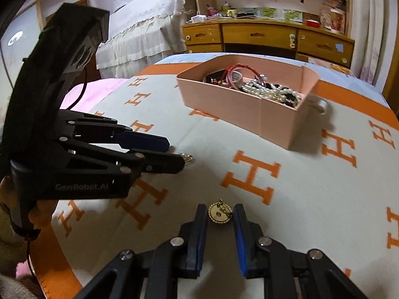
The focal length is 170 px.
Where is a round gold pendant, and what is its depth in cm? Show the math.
Position in the image: (219, 212)
Edges: (211, 204), (228, 221)
Span in pixels = sqrt((228 - 211)**2 + (221 - 204)**2) = 24 px
Actual span ~ 1.8 cm
Depth = focal length * actual span / span in pixels = 170 * 1.8 / 24 = 12.8 cm
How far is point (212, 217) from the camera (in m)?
0.122
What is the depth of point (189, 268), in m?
0.066
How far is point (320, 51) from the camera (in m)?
0.677
